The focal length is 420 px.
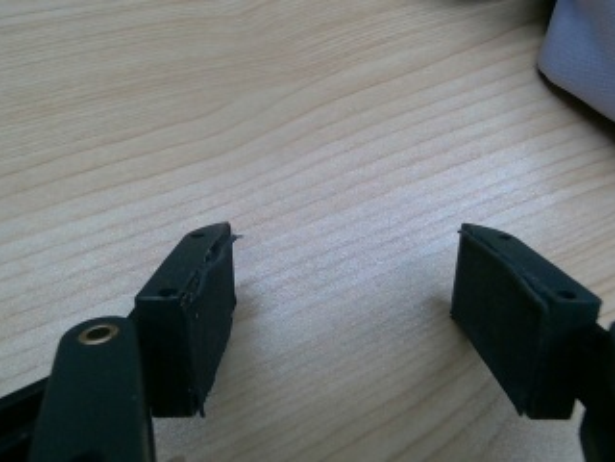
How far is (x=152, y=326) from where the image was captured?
2.62 inches

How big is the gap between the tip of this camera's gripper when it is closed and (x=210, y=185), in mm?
47

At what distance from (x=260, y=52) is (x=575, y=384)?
145 millimetres

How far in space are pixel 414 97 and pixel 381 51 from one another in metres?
0.027

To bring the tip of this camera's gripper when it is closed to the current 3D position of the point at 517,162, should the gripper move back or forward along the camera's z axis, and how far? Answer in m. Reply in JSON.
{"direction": "forward", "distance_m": 0.021}

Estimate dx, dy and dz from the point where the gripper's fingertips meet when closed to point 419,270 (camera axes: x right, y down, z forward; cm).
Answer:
(2.2, 0.3, 0.1)

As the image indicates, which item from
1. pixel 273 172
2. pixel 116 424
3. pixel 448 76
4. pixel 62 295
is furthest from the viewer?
pixel 448 76

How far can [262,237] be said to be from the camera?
0.120 metres

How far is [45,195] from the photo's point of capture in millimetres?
127

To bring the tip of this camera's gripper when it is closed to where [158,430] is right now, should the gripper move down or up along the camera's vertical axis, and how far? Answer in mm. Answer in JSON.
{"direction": "down", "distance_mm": 38}

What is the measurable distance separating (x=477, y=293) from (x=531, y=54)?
4.84 inches

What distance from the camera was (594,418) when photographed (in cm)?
6.4

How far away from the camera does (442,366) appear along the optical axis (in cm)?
10.2

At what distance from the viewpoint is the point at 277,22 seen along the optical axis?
6.69 inches

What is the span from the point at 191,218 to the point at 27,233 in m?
0.047

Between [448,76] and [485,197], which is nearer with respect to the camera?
[485,197]

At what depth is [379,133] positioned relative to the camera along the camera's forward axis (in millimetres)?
140

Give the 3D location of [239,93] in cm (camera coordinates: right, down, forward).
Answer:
(-2.4, -4.9, 14.9)

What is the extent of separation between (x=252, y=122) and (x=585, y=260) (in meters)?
0.110

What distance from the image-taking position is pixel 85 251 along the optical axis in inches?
4.61

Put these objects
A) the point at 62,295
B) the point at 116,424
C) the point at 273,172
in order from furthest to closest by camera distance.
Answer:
the point at 273,172
the point at 62,295
the point at 116,424

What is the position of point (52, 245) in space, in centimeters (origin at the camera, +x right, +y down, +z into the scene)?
(-7.3, 0.4, 11.8)

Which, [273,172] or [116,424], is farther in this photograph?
[273,172]

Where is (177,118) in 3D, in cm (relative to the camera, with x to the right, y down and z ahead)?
(-4.5, -3.9, 14.3)

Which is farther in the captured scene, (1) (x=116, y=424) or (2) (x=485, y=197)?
(2) (x=485, y=197)

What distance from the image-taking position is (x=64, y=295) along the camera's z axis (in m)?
0.110

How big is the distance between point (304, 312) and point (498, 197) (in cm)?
7.0
